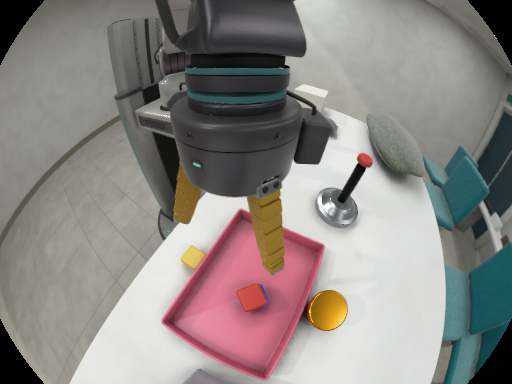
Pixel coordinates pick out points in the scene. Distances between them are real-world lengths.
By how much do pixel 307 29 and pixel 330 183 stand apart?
3325 mm

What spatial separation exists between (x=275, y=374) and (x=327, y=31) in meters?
3.85

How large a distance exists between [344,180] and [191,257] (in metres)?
0.59

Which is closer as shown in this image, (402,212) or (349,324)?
(349,324)

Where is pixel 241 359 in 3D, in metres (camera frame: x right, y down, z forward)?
(-0.030, 0.343, 0.232)

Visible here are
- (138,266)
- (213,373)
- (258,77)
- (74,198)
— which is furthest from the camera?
(74,198)

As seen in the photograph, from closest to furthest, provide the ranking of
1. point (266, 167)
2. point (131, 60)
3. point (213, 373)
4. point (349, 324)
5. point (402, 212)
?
point (266, 167) < point (213, 373) < point (349, 324) < point (131, 60) < point (402, 212)

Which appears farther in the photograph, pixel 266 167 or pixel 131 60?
pixel 131 60

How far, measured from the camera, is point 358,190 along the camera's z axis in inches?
22.97

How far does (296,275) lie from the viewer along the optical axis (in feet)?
1.22

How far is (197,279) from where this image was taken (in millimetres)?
339

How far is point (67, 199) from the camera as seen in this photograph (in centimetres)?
121.3

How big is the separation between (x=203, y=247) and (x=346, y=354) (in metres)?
0.45

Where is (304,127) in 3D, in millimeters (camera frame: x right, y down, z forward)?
(31, -42, 103)

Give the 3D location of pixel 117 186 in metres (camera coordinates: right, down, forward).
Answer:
(-1.482, -0.059, 1.426)

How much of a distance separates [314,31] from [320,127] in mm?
3578

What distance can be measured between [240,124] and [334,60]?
11.584 feet

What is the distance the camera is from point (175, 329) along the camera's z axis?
0.798 feet

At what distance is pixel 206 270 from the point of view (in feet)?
1.19

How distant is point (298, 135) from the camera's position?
0.337ft

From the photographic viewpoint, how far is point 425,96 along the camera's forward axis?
1.70 metres

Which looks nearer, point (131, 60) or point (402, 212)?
point (131, 60)

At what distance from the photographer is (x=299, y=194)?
54.9cm
